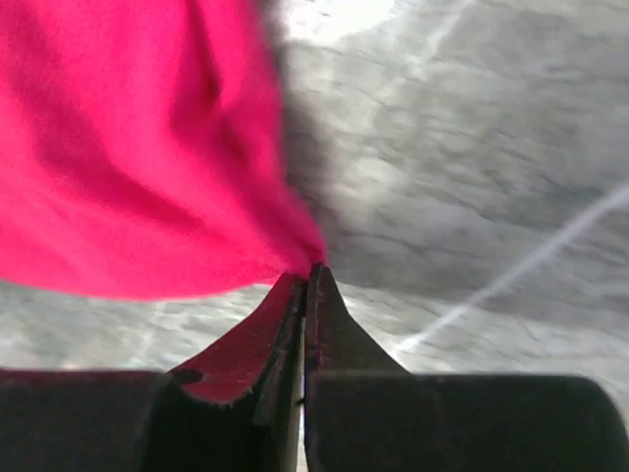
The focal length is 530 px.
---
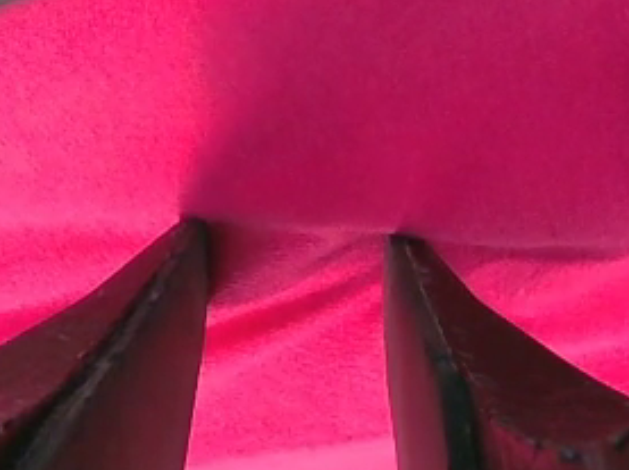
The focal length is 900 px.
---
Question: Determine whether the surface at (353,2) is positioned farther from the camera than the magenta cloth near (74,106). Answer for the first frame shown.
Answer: nope

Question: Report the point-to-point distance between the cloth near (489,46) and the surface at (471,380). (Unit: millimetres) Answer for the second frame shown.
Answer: about 56 mm

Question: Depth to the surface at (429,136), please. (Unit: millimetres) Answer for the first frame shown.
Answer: about 107 mm

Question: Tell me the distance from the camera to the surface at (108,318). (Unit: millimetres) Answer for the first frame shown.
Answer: about 244 mm

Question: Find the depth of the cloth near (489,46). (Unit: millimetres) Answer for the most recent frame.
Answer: about 122 mm

